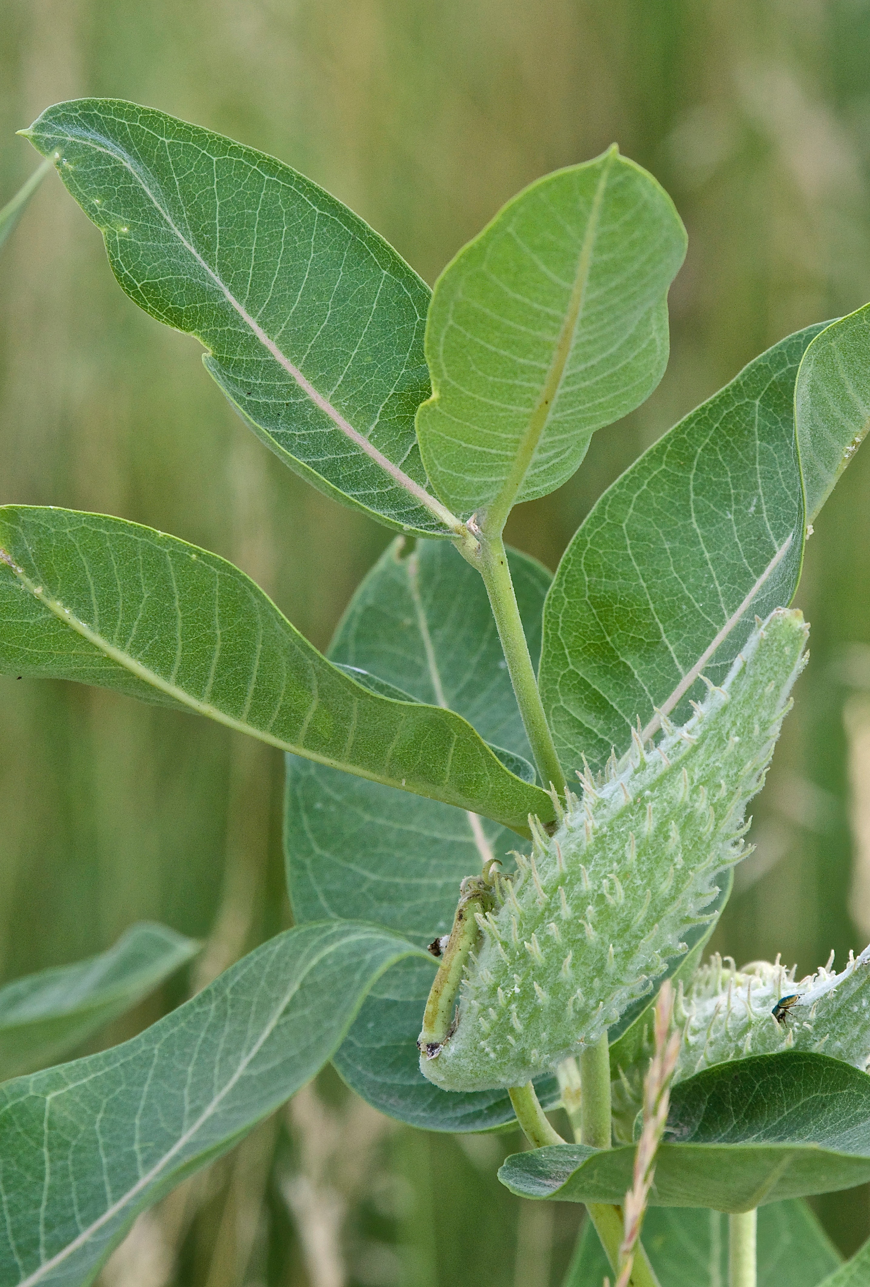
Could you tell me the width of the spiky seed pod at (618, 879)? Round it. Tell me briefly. That'd be about 0.03 m.
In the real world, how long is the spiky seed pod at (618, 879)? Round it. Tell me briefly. It's about 0.09 m long.
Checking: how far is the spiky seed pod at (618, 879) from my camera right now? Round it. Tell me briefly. I'd say 0.28 m.
